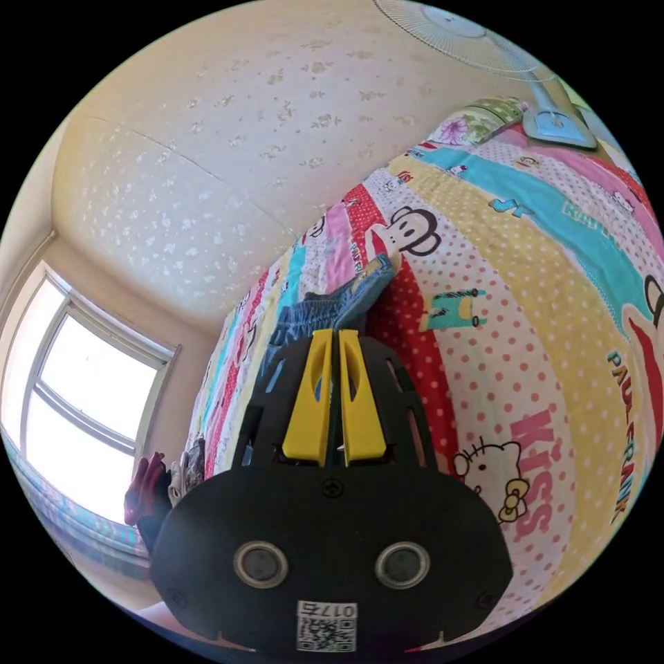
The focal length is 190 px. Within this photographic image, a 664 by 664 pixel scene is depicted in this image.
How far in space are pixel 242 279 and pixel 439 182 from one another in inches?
40.26

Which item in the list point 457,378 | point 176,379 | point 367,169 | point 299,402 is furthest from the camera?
point 176,379

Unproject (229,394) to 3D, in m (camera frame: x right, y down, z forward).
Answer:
(-0.343, 0.184, 0.590)

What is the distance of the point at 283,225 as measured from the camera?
76.1 centimetres

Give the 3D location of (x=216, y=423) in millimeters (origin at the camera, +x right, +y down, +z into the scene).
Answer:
(-403, 293, 576)

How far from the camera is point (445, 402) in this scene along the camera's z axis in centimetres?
15.8

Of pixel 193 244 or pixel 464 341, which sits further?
pixel 193 244

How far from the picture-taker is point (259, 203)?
67.2 centimetres

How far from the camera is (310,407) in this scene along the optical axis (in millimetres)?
74

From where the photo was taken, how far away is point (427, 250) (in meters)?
0.260

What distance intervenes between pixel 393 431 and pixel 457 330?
167 mm

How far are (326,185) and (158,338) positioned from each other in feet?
4.927

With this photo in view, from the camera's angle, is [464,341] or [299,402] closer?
[299,402]

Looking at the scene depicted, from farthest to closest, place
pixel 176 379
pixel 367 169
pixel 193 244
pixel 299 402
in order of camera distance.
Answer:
pixel 176 379 > pixel 193 244 > pixel 367 169 > pixel 299 402

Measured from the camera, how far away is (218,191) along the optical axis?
0.608 meters

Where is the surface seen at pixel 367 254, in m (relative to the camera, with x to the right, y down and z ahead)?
(0.075, -0.177, 0.379)

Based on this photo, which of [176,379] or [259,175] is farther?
[176,379]

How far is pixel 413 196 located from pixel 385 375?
1.495 feet

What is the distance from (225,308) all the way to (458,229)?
133.6cm

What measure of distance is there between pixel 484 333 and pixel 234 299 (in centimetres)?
126.9

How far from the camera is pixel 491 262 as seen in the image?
0.580 feet

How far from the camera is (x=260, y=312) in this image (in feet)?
2.268

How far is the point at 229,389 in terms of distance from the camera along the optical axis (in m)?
0.614
